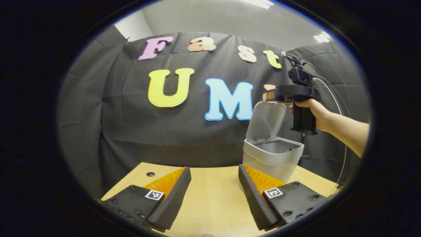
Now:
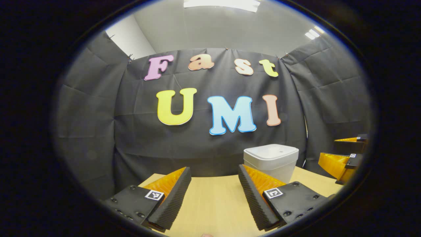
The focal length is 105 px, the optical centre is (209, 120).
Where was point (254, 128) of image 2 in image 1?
[253, 117]
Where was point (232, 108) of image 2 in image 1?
[231, 93]
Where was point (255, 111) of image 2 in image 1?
[256, 99]
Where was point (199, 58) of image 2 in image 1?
[200, 40]
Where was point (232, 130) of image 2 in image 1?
[229, 117]
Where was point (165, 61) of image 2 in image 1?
[163, 41]
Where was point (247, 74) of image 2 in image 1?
[250, 61]
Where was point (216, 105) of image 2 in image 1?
[215, 87]
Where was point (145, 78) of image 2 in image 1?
[139, 58]
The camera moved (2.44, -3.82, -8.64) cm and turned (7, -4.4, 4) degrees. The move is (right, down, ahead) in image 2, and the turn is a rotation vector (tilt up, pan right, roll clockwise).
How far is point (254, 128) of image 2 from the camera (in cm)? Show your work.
In image 1: (253, 117)
Lens distortion: small
Corrected for the turn = (253, 117) rotated by (-7, 4.4, -4) degrees = (263, 126)
Disparity in x = 263 - 254 = 9 px, too small to triangulate
Depth ≈ 83.4 cm
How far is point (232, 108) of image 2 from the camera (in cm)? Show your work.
In image 1: (231, 93)
Lens distortion: too large to triangulate
Depth ≈ 87.1 cm
